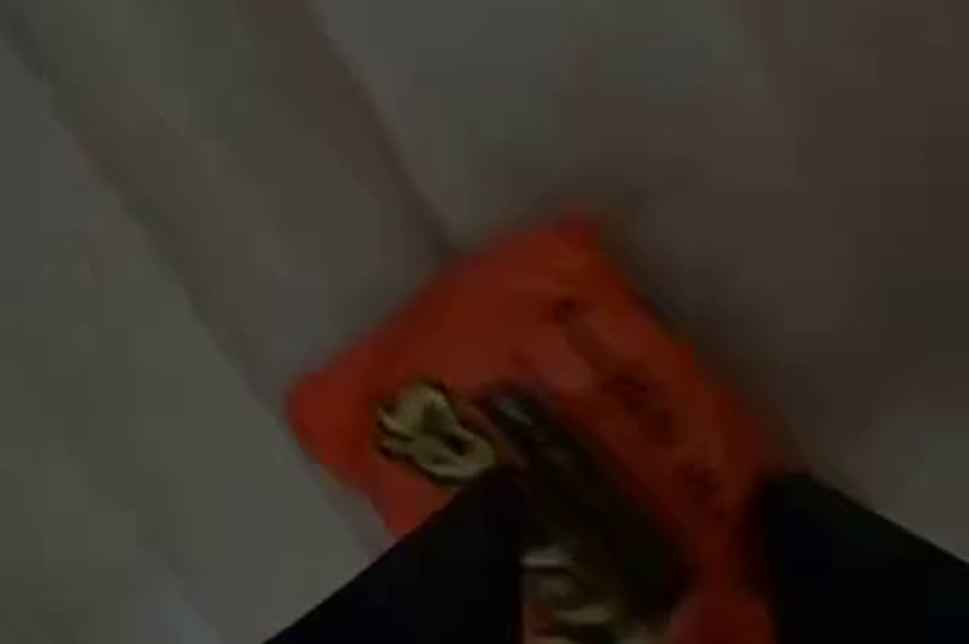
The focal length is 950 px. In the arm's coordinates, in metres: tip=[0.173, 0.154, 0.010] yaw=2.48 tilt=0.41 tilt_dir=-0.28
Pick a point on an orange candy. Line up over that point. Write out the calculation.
Orange candy: at (555, 395)
Going straight down, the gripper lands at: (652, 503)
Gap right in the picture ≈ -0.011 m
Gap up in the picture ≈ 0.013 m
Picture right, in the arm's axes = (cos(yaw), sin(yaw)) = (cos(2.48), sin(2.48)) = (-0.789, 0.614)
Picture up, in the arm's axes = (-sin(yaw), cos(yaw)) = (-0.614, -0.789)
Move = gap right × picture right + gap up × picture up = -0.011 × (-0.789, 0.614) + 0.013 × (-0.614, -0.789) = (0.001, -0.017) m
New position = tip + move = (0.173, 0.154) + (0.001, -0.017) = (0.174, 0.137) m
Length of the move = √(0.001² + (-0.017)²) = 0.017 m
Lined up before moving (within 0.02 m)? 0.017 < 0.02, so yes
